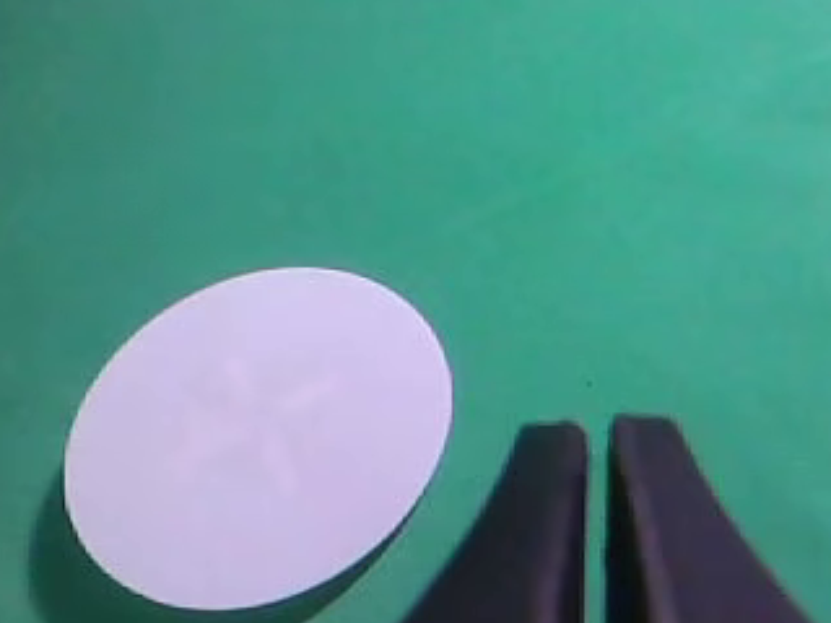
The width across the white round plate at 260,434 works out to 11.8 cm.
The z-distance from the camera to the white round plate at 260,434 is 39.1 cm.
